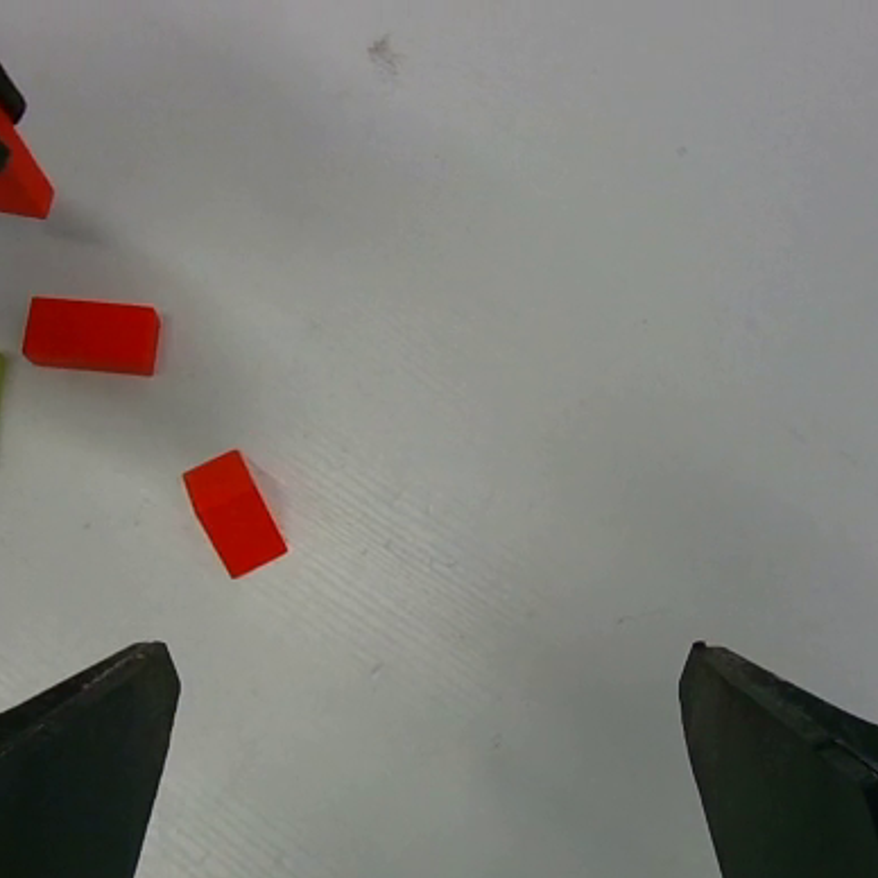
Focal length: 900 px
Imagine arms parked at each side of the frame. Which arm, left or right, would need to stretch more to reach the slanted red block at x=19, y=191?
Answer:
Right
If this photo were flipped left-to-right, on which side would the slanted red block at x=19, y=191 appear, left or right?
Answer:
Right
